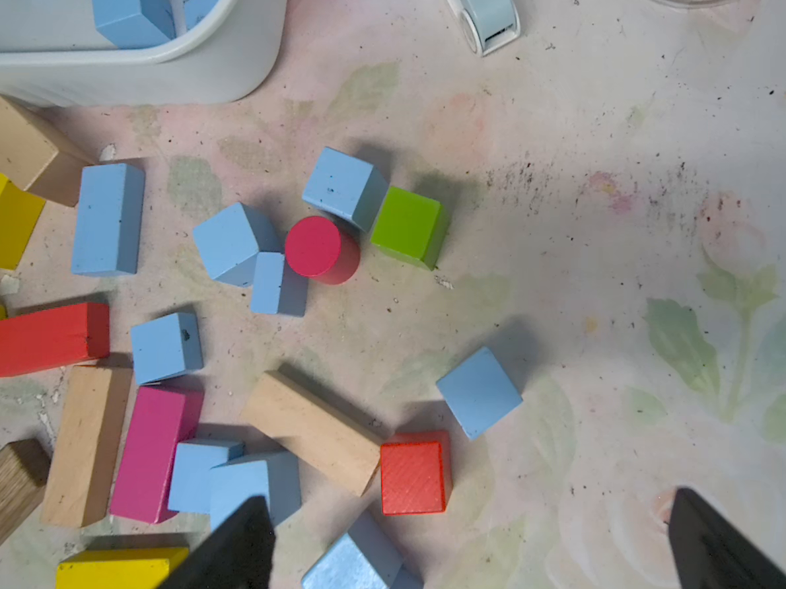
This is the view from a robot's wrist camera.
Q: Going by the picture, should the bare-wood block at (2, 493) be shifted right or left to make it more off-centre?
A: left
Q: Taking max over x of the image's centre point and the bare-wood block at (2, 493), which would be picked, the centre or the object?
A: the centre
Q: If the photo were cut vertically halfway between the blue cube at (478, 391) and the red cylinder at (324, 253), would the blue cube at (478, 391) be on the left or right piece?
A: right
